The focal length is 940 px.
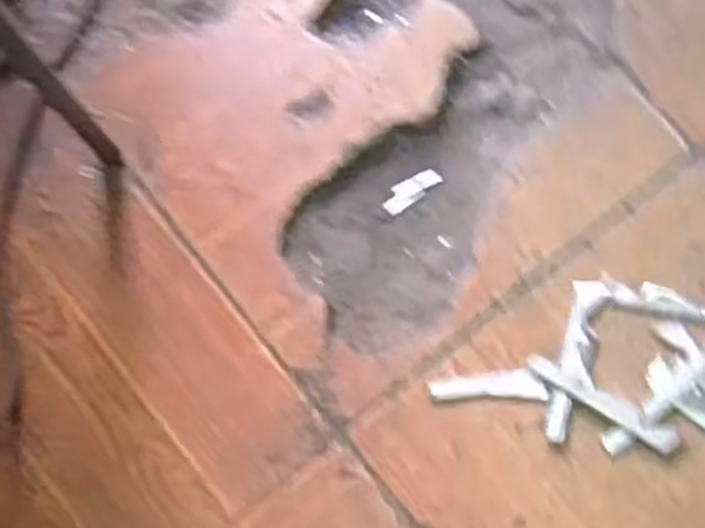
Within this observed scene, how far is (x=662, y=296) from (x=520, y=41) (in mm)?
261

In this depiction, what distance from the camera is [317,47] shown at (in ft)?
2.826

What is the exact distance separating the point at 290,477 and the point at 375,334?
13.4cm

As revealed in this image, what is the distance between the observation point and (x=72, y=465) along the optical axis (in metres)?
0.767

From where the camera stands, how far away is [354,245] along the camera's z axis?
32.19 inches

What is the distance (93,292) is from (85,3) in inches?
10.48

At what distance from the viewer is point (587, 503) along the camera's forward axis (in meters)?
0.704

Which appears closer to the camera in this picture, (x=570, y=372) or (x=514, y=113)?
(x=570, y=372)

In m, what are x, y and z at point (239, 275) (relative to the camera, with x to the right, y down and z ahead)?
(-0.090, 0.012, 0.802)

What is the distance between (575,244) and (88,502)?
0.443m

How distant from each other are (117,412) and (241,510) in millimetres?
128

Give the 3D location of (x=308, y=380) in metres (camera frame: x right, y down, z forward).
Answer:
(-0.034, 0.095, 0.770)

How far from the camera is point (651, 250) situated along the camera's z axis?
0.772m

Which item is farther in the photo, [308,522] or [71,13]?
[71,13]

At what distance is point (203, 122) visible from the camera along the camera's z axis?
843 millimetres

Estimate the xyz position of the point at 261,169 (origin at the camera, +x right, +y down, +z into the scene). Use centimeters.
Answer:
(-7.3, -7.6, 82.4)

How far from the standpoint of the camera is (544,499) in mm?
709

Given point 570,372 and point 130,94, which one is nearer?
point 570,372

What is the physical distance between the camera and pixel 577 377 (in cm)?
74.1

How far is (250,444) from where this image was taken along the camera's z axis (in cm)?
76.4

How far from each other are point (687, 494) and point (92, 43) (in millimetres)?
632
